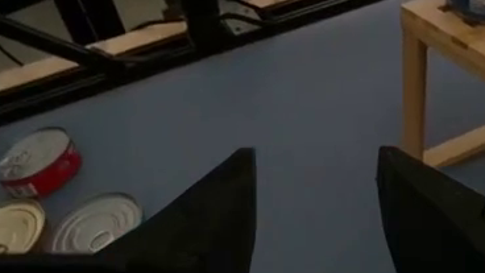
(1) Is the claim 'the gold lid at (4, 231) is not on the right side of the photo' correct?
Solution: yes
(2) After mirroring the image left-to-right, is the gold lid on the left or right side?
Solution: right
